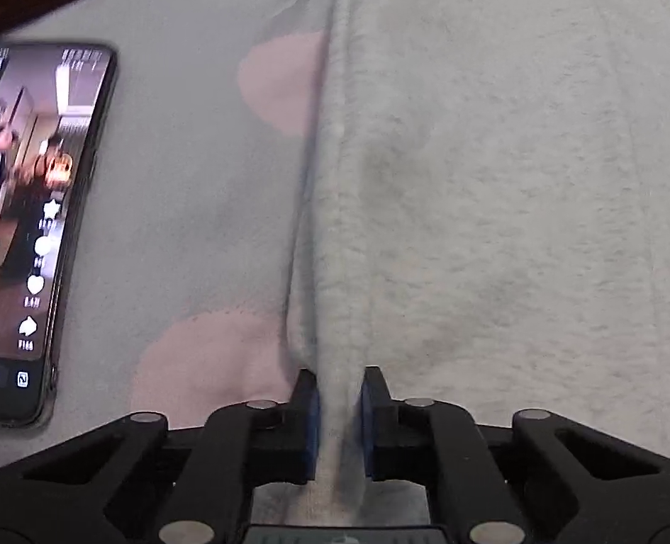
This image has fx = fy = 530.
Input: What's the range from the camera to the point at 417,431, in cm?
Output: The depth is 10.0 cm.
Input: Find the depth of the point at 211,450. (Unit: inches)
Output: The point at 211,450 sits about 3.2 in away.
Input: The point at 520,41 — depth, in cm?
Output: The depth is 25.9 cm.
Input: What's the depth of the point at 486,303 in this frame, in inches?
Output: I'd estimate 7.3 in.
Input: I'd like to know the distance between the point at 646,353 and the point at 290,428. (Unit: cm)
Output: Best guess: 17.8 cm.
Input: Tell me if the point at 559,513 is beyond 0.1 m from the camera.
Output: no
